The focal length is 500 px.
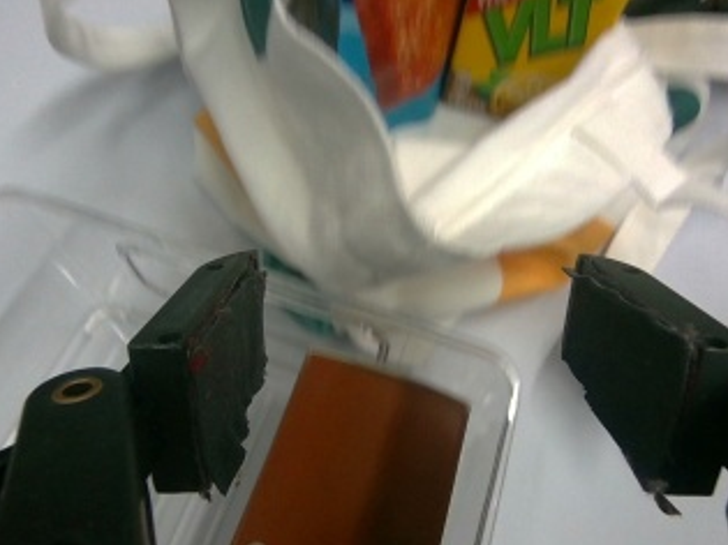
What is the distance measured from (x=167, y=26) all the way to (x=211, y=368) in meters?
0.253

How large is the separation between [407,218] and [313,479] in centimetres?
6.9

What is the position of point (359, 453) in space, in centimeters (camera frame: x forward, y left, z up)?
(12.9, 0.1, -4.7)

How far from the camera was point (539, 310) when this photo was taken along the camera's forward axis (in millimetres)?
219

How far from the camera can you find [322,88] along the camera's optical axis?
13.0 cm

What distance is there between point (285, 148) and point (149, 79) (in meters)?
0.163

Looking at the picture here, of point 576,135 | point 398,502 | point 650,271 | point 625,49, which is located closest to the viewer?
point 398,502

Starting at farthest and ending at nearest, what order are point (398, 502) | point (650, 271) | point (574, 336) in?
point (650, 271)
point (398, 502)
point (574, 336)

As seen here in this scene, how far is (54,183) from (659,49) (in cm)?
29.3

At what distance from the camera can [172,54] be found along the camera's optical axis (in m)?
0.266

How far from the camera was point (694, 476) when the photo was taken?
2.80 inches

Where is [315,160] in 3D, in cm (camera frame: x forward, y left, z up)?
(14.3, 1.4, 3.2)

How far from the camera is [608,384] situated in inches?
3.33

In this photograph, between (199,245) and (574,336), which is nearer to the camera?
(574,336)

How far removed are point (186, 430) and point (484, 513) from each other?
0.146m

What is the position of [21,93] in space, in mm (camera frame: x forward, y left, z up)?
(264, 180, 94)

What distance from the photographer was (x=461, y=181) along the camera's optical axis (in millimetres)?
164

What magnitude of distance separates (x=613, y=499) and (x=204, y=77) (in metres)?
0.214

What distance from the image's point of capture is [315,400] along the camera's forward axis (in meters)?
0.136

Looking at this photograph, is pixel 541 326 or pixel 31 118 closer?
pixel 541 326

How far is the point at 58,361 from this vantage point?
19.8 cm

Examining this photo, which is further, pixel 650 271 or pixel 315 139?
pixel 650 271

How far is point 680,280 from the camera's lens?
23.0 centimetres
